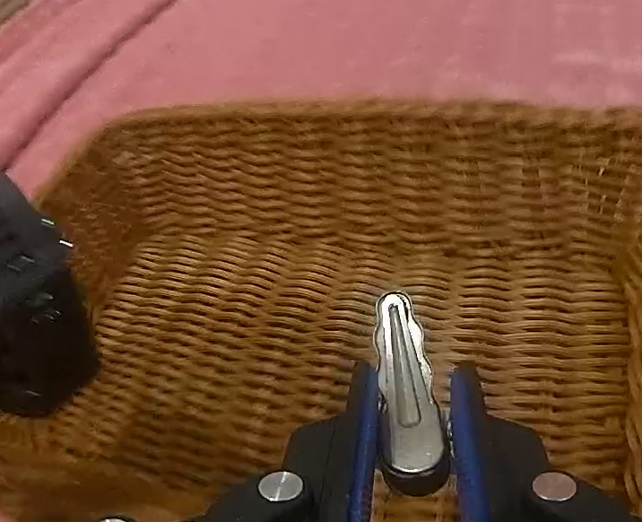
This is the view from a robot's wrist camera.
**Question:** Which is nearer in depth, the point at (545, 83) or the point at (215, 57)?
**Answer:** The point at (545, 83)

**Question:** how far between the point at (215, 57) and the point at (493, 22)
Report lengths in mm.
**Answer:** 218 mm

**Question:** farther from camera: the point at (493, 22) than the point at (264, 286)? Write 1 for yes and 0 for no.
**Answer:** 1

